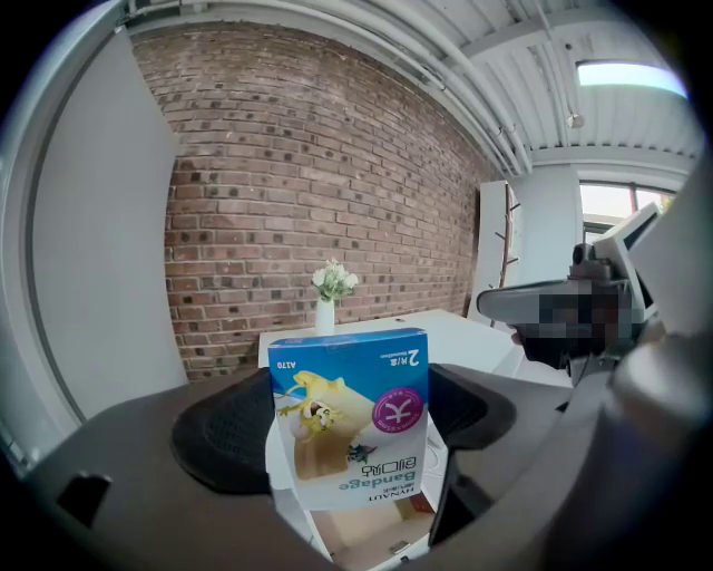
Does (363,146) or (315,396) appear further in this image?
(363,146)

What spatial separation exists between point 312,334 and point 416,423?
70.5cm

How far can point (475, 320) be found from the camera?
1.427 metres

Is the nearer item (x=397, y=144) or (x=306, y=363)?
(x=306, y=363)

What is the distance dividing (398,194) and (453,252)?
730 mm

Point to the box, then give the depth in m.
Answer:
[350,392], 0.074 m

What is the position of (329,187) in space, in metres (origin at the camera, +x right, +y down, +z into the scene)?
(-0.121, -0.446, 0.698)

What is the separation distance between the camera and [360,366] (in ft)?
0.247

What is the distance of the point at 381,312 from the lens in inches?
39.01

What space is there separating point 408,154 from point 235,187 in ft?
3.206

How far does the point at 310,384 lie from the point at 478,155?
2407 mm

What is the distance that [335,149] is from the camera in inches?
26.37

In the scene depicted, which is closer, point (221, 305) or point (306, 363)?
point (306, 363)

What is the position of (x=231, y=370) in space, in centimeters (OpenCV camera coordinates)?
(-57.2, 39.0, 62.3)

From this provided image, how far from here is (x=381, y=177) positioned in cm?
81.8

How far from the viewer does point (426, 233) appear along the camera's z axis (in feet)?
3.487

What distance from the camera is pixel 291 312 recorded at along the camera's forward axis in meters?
0.725

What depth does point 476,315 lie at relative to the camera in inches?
55.80
